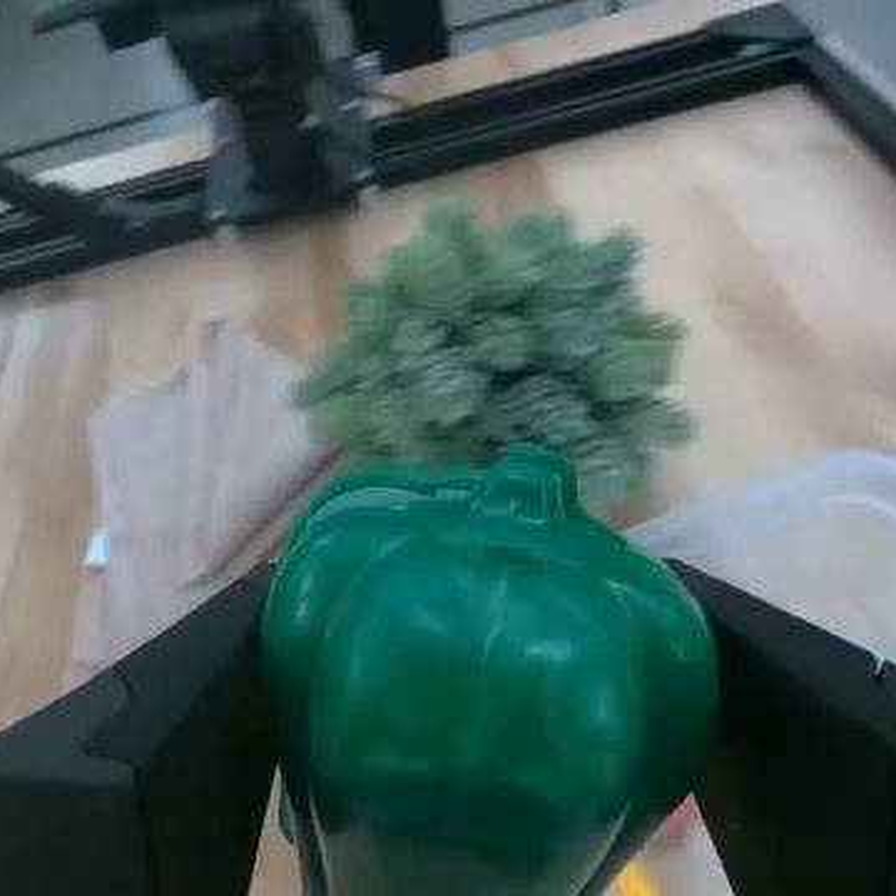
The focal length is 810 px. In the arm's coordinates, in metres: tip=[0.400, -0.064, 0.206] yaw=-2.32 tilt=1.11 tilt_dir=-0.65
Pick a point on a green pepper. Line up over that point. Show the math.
Green pepper: pixel (481, 653)
Where the gripper would land: (469, 590)
Error right in the image ≈ 0.003 m
Error up in the image ≈ -0.026 m
Image right, in the arm's axes = (cos(yaw), sin(yaw)) = (cos(-2.32), sin(-2.32)) = (-0.681, -0.732)
Image up, in the arm's axes = (-sin(yaw), cos(yaw)) = (0.732, -0.681)
Move = error right × image right + error up × image up = 0.003 × (-0.681, -0.732) + (-0.026) × (0.732, -0.681) = (-0.021, 0.016) m
Goal = tip + move = (0.400, -0.064) + (-0.021, 0.016) = (0.379, -0.048) m
Distance to move = √((-0.021)² + 0.016²) = 0.026 m
Lined up already (within 0.02 m)? 0.026 ≥ 0.02, so no
